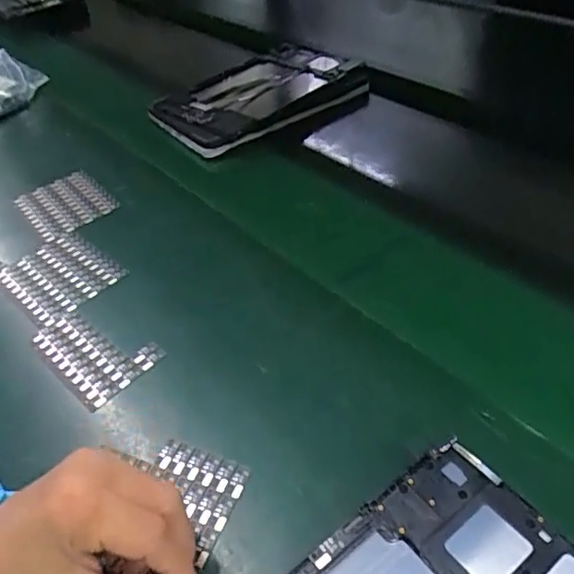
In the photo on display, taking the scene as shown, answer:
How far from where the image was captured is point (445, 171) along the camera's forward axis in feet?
2.567

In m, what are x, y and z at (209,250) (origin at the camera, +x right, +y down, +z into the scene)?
(-0.079, -0.037, 0.555)

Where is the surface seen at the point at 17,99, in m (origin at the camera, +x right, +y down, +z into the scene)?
(-0.394, -0.274, 0.795)

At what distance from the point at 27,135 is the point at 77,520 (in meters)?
0.768

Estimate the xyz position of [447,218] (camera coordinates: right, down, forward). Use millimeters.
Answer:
(258, -111, 878)

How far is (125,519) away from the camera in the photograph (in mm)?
238

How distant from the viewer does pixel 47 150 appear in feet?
2.769

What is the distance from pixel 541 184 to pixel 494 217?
85 millimetres

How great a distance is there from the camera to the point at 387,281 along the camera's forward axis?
0.456m

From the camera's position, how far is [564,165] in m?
0.852

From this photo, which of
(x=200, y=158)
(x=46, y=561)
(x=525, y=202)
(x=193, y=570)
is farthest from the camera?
(x=525, y=202)

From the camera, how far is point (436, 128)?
2.395 ft

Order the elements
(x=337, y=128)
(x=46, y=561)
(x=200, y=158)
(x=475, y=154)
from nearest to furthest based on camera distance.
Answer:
1. (x=46, y=561)
2. (x=200, y=158)
3. (x=337, y=128)
4. (x=475, y=154)

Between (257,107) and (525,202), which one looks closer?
(257,107)

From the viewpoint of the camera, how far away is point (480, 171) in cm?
81.2

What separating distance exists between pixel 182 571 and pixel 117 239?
1.203 ft

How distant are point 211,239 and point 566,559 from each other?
0.410 metres

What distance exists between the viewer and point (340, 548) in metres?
0.265

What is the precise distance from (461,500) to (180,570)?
0.466 ft

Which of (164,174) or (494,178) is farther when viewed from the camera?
(494,178)

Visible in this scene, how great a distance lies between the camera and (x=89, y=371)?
39.7 centimetres

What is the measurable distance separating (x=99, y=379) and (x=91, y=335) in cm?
4.6
